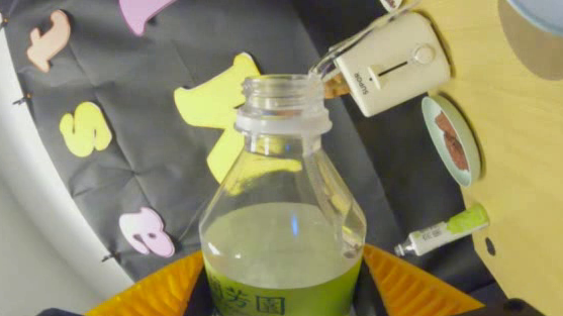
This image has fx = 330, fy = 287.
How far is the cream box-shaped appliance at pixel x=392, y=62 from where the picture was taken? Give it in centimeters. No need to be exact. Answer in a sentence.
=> The distance from the camera to the cream box-shaped appliance at pixel x=392, y=62 is 43 centimeters.
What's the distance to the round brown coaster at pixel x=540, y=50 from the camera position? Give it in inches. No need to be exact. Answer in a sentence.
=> The camera sees the round brown coaster at pixel x=540, y=50 at a depth of 9 inches.
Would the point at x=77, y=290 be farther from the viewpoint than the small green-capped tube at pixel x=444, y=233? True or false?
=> True.
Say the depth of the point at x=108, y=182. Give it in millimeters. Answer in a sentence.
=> In camera coordinates, the point at x=108, y=182 has a depth of 1052 millimeters.
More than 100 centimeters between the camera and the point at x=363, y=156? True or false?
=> False.
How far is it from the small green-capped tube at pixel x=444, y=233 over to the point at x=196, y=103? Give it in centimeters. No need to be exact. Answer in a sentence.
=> distance from the small green-capped tube at pixel x=444, y=233 to the point at x=196, y=103 is roughly 74 centimeters
